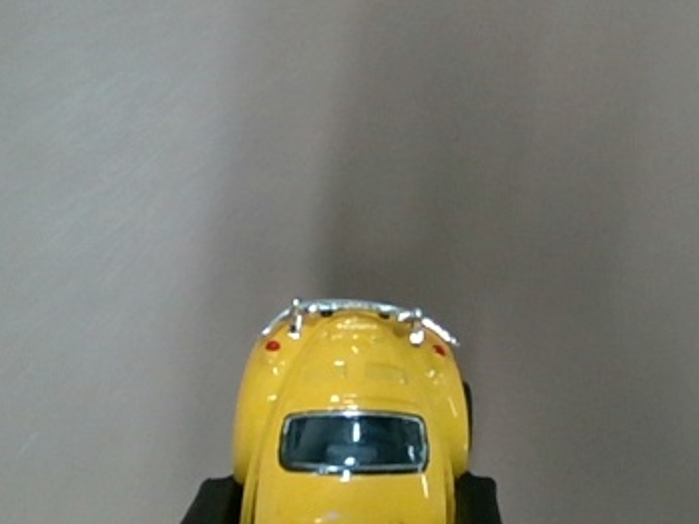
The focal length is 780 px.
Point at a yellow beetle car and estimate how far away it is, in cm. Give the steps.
Position in the image: (350, 446)
Opposite edges: (243, 498), (452, 500)
Size in pixels = √((452 - 243)² + (500 - 498)²) = 209 px
Actual size ≈ 3.6 cm
Distance = focal length × actual size / size in pixels = 780 × 3.6 / 209 = 13.4 cm
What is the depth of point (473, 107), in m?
0.252
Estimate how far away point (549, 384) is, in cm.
26.8
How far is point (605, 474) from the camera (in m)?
0.275
